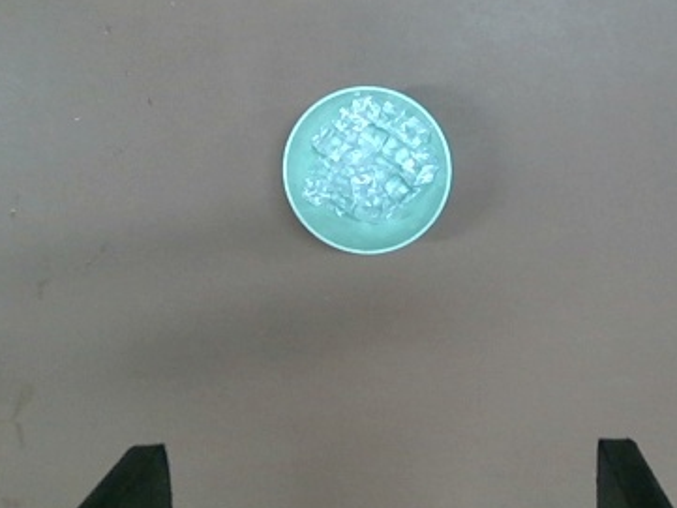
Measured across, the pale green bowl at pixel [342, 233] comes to 13.3 centimeters.
